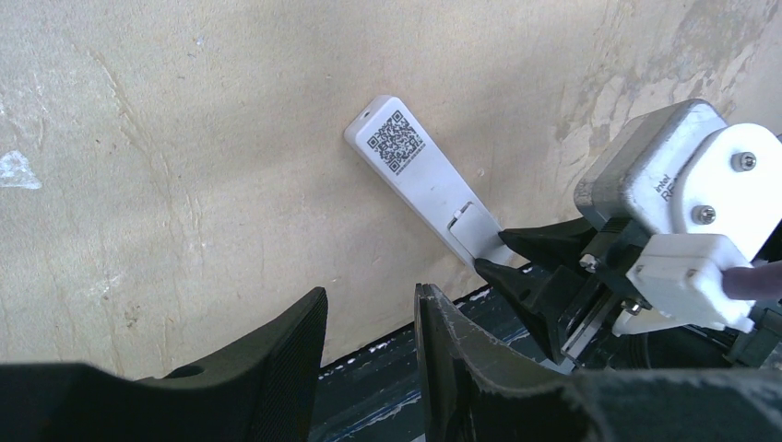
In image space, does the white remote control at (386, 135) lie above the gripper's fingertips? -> yes
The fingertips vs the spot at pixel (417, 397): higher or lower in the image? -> higher
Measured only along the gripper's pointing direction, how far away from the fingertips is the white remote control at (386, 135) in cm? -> 10.2 centimeters
